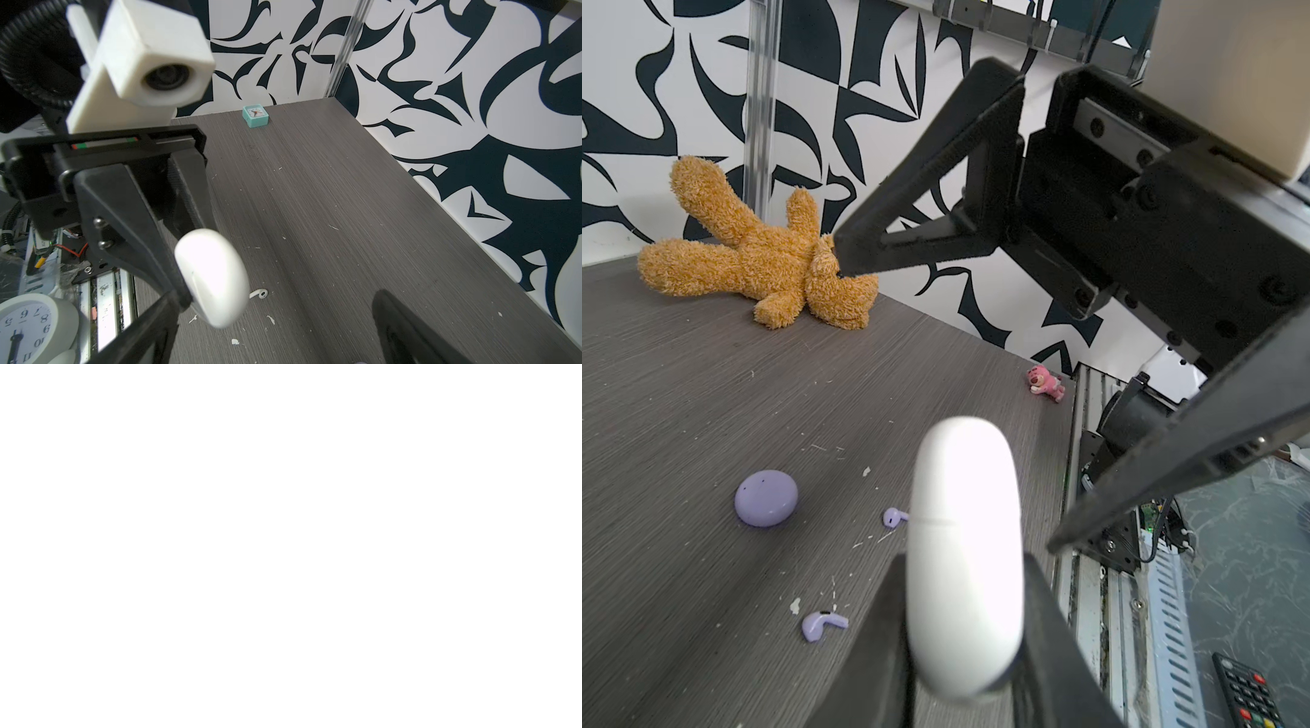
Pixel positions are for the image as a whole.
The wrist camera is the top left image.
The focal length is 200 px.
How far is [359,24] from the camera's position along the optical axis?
66.9 cm

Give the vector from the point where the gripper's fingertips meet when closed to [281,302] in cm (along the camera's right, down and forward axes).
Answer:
(0.7, 13.6, 24.8)

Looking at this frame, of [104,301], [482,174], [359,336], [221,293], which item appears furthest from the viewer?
[482,174]

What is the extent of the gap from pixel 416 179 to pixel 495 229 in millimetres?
203

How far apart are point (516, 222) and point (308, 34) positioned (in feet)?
2.33

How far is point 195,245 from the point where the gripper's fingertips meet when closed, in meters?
0.05

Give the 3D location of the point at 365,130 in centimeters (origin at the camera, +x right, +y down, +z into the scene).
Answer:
(30.2, -17.2, 70.1)

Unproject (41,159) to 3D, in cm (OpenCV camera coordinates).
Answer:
(-12.0, -1.2, 10.3)

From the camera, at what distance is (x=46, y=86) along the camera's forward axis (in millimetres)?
129

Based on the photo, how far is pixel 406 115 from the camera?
0.61 m

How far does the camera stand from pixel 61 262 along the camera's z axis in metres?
0.31

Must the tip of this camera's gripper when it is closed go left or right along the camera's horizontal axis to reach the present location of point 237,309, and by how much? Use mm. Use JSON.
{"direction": "left", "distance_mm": 19}

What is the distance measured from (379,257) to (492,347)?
0.22m

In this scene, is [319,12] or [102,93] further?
[319,12]

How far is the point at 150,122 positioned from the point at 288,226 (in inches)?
13.16

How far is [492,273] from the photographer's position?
0.46m

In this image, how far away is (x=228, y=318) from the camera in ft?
0.32

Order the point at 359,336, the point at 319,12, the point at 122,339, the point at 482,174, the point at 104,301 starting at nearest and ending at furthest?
1. the point at 122,339
2. the point at 104,301
3. the point at 359,336
4. the point at 482,174
5. the point at 319,12

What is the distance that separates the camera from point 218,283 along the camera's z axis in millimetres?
95

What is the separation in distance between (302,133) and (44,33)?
0.56 m

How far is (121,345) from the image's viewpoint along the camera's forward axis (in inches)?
2.51

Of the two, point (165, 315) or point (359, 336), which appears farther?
point (359, 336)

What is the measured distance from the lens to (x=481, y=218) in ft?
1.69

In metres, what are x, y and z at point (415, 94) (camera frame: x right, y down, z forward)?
(0.394, -0.243, 0.583)

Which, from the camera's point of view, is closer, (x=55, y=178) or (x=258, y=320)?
(x=55, y=178)

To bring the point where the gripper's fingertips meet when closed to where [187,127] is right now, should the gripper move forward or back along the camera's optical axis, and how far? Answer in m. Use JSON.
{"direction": "forward", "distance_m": 0.065}

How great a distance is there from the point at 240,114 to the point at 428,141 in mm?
553
